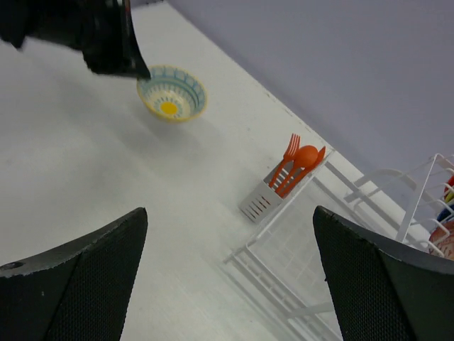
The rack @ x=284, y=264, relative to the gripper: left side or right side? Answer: right
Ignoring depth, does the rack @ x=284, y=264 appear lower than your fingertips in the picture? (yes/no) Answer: Yes
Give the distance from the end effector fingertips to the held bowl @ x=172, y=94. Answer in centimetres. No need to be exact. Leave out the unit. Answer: 44
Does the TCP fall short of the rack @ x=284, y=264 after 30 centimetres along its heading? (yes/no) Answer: No
